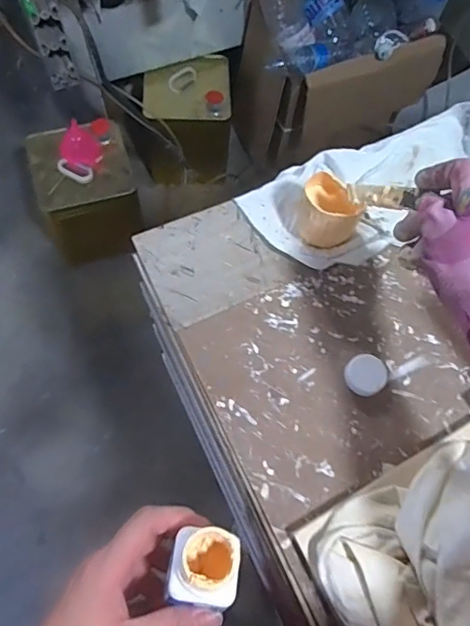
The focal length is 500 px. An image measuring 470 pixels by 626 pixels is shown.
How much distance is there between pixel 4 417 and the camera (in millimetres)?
1338

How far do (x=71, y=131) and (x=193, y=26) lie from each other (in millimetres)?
421

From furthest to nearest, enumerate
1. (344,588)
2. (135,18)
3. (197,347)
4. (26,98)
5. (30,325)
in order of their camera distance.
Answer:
1. (26,98)
2. (30,325)
3. (135,18)
4. (197,347)
5. (344,588)

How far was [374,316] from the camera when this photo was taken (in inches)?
19.04

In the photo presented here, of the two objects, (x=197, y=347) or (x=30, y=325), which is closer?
(x=197, y=347)

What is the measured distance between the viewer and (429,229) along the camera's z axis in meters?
0.320

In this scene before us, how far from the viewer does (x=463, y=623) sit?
1.054 ft

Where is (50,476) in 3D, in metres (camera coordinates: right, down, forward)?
(-0.468, 0.413, 1.283)

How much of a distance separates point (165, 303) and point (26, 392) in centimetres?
103.4

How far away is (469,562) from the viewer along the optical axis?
33.2 cm

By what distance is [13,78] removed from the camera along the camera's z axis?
1747mm

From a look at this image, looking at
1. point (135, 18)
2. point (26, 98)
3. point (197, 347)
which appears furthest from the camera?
point (26, 98)

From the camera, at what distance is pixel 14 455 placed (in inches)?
51.49

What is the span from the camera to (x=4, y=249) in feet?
4.771

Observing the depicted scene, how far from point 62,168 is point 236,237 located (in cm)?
89.3

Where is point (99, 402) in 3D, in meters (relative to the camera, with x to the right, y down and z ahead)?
(-0.361, 0.237, 1.336)

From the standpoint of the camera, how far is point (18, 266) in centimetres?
144.6

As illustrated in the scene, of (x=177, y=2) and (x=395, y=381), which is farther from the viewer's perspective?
(x=177, y=2)

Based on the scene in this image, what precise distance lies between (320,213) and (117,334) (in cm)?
100.9

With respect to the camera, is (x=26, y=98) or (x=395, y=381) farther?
(x=26, y=98)

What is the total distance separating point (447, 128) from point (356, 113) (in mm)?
916

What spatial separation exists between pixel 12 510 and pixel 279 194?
3.689 feet

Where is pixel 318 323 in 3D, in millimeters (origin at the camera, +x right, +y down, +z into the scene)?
(81, 9, 477)
